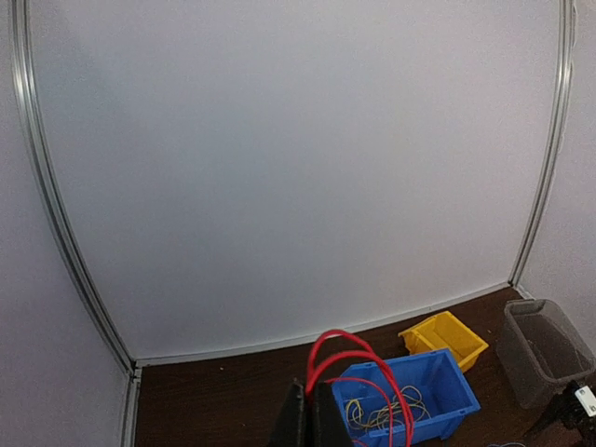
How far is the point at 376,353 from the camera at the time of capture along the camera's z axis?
69.5cm

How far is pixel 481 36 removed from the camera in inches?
20.02

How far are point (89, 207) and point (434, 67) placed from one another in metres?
0.711

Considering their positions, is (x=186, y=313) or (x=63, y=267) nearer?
(x=63, y=267)

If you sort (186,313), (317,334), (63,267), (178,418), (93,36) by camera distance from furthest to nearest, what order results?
(317,334) > (186,313) > (178,418) > (63,267) > (93,36)

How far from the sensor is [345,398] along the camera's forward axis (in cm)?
56.8

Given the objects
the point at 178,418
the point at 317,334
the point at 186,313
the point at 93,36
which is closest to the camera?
the point at 93,36

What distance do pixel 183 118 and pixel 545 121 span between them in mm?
888

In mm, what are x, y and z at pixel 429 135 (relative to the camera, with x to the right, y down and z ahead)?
(256, -202, 595)

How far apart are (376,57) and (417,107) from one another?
0.132 m

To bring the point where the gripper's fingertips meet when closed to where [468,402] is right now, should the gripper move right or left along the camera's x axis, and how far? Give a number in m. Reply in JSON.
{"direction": "right", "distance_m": 0.286}

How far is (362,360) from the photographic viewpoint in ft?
2.225

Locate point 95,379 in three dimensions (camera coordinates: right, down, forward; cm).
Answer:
(-43.3, 30.1, 49.6)

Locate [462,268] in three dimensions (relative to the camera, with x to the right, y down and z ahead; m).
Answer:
(0.443, 0.101, 0.811)

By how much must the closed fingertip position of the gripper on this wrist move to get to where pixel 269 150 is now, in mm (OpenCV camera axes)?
(-65, -197, 439)

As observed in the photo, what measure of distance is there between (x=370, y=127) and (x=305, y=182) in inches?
6.30

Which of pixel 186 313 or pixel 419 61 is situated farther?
pixel 186 313

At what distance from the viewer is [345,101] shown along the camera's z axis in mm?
523

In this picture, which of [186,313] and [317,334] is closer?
[186,313]

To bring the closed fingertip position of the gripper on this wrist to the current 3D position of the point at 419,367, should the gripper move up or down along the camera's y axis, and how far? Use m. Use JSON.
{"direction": "down", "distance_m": 0.214}

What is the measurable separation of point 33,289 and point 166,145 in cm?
33.1

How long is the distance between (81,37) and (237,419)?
750mm

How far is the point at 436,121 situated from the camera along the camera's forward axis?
22.94 inches

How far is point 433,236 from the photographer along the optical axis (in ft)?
2.368

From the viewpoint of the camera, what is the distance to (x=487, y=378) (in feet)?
1.926

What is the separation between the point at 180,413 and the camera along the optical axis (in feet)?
1.787

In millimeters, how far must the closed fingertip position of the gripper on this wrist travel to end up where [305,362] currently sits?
635
